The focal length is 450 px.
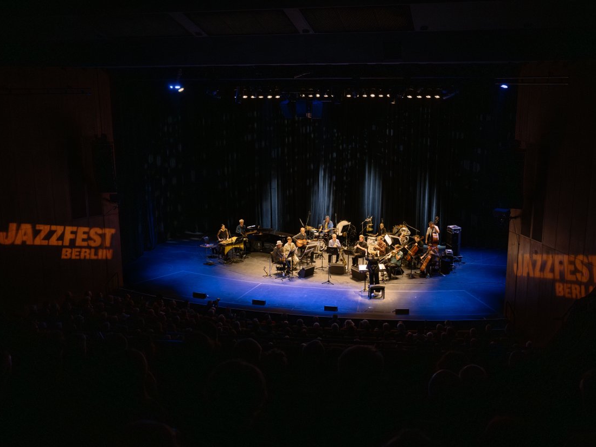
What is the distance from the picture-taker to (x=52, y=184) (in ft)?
35.7

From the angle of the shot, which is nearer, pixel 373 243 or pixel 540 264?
pixel 540 264

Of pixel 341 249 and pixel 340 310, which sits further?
pixel 341 249

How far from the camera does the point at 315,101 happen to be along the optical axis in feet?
45.7

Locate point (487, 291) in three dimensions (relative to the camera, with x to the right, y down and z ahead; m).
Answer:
(5.25, 1.87, 12.42)

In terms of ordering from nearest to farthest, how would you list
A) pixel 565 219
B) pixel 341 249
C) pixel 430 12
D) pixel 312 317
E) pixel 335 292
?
pixel 430 12
pixel 565 219
pixel 312 317
pixel 335 292
pixel 341 249

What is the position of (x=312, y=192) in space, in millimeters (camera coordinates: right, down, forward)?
(622, -1346, 19775)

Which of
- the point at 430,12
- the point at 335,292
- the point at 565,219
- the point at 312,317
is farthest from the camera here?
the point at 335,292

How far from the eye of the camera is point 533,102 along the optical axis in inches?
388

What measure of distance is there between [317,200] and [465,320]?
10597mm

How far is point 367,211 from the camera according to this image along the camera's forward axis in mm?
19276

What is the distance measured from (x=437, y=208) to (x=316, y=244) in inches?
250

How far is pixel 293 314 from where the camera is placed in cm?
1039

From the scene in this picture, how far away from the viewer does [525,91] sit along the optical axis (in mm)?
10394

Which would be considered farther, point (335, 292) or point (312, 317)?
point (335, 292)

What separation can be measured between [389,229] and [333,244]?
17.8 feet

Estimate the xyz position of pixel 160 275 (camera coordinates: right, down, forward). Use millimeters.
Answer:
(-4262, 1610, 14048)

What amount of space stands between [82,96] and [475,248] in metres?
15.0

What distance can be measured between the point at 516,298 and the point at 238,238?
29.8ft

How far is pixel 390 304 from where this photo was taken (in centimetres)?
1131

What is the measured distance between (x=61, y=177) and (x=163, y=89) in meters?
7.65

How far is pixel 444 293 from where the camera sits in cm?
1216

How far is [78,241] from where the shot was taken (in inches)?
463
